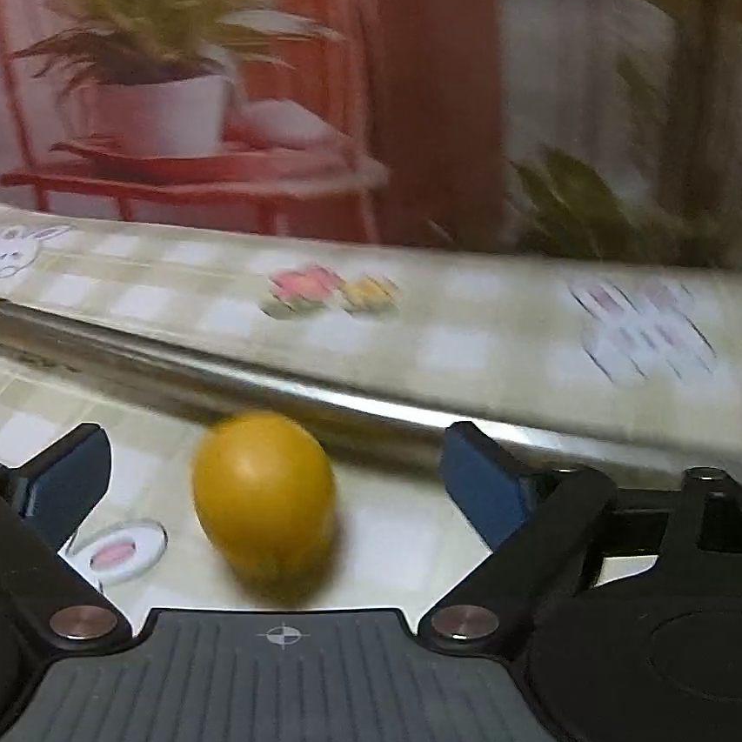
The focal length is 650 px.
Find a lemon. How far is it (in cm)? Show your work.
Pixel: (262, 495)
Endpoints: (192, 496), (334, 496)
Span in pixels = 334 - 192 = 142 px
Physical span ~ 5.4 cm
Depth = focal length * physical span / span in pixels = 650 * 5.4 / 142 = 24.7 cm
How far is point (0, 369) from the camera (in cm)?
38.8
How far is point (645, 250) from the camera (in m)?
0.57
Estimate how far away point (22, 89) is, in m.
0.70
